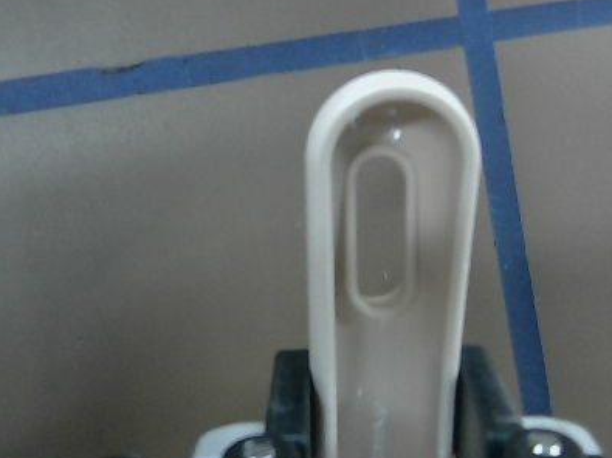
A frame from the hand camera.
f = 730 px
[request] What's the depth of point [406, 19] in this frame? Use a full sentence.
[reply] In this image, the depth of point [406, 19] is roughly 22.5 cm.
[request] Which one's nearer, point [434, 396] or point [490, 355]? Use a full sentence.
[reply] In the depth comparison of point [434, 396] and point [490, 355], the closer one is point [434, 396].
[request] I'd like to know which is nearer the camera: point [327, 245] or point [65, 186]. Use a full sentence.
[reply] From the camera's viewpoint, the closer of point [327, 245] and point [65, 186] is point [327, 245].
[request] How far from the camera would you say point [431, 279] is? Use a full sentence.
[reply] Point [431, 279] sits 15.3 cm from the camera.
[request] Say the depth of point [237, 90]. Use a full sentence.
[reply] Judging by eye, point [237, 90] is 22.2 cm from the camera.
